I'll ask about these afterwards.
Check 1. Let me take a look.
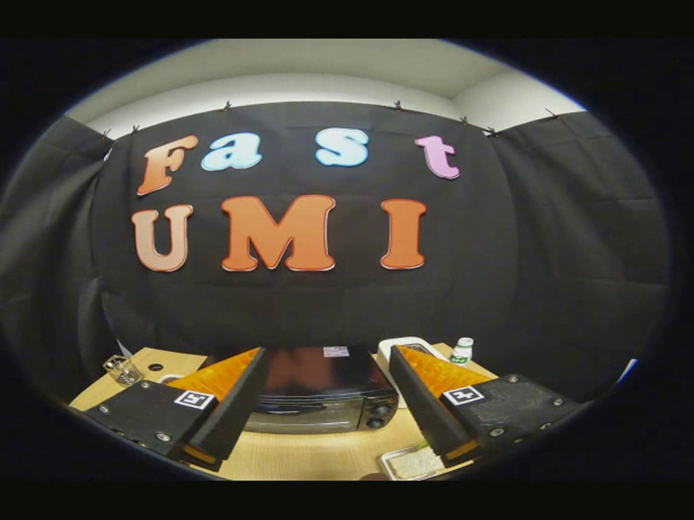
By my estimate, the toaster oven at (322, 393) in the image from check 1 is 32 centimetres from the camera.
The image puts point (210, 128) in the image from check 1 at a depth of 64 centimetres.
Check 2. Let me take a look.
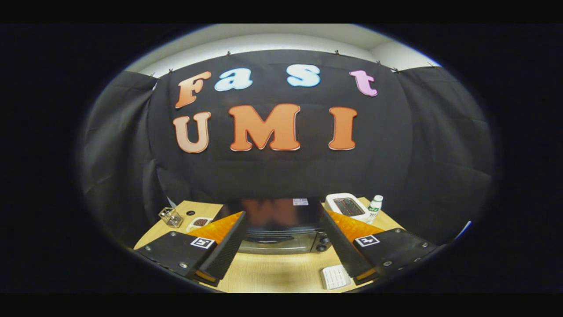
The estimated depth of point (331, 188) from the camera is 78 centimetres.
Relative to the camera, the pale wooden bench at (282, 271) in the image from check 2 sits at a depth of 33 centimetres.
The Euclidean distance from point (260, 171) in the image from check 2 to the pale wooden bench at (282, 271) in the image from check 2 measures 56 centimetres.
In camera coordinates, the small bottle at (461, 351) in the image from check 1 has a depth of 48 centimetres.
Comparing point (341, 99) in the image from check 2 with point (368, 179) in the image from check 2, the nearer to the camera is point (341, 99) in the image from check 2.
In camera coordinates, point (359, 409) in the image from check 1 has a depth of 32 centimetres.
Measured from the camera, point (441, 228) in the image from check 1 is 80 centimetres away.
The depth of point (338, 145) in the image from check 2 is 72 centimetres.
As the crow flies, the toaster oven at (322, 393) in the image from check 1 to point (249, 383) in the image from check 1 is 28 centimetres.
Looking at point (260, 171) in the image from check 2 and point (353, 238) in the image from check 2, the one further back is point (260, 171) in the image from check 2.
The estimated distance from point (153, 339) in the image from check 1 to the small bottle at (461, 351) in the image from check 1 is 106 centimetres.
